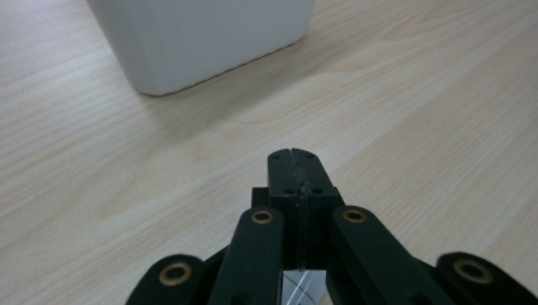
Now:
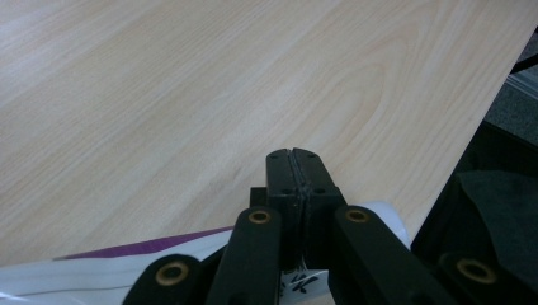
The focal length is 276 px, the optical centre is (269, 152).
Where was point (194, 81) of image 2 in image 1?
out of view
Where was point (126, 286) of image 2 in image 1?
out of view
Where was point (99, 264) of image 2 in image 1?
out of view
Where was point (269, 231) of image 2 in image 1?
on the gripper
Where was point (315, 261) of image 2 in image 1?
on the gripper
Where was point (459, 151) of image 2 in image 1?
out of view
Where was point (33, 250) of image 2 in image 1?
out of view
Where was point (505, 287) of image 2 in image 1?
on the gripper
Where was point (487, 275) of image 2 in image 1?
on the gripper
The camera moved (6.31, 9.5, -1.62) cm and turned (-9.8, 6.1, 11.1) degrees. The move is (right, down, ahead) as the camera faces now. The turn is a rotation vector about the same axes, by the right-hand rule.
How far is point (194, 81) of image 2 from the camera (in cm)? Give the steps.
Match in image 1: out of view, so can't triangulate
Depth by eye ≈ 14.9 cm
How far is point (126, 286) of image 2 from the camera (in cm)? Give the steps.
Match in image 1: out of view, so can't triangulate
Depth by eye ≈ 8.8 cm
